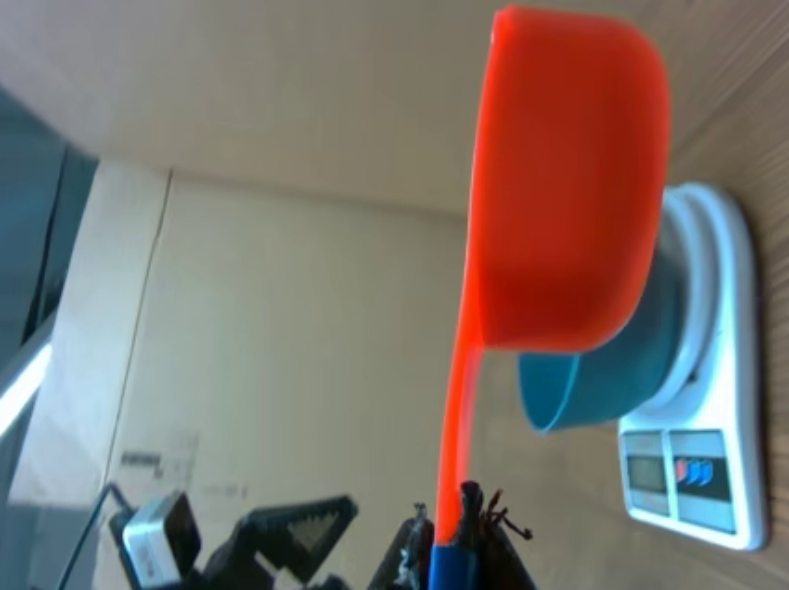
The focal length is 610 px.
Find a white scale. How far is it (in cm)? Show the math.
Location: (691, 466)
Edges: (680, 186), (695, 537)
Size in the image = sqrt((695 - 680)^2 + (537 - 186)^2) = 351 px
Real size: about 21.1 cm
Distance from the camera = focal length * real size / size in the image = 610 * 21.1 / 351 = 36.7 cm
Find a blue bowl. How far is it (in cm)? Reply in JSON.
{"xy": [583, 388], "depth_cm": 33.0}
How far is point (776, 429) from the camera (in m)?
0.312
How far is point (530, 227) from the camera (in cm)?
9.1
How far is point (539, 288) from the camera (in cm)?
9.3
